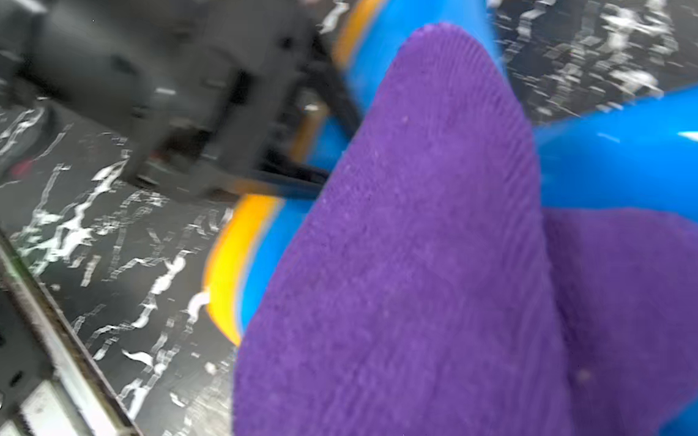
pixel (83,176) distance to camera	35.4 cm.
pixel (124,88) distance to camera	12.3 cm.
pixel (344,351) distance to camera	6.7 cm.
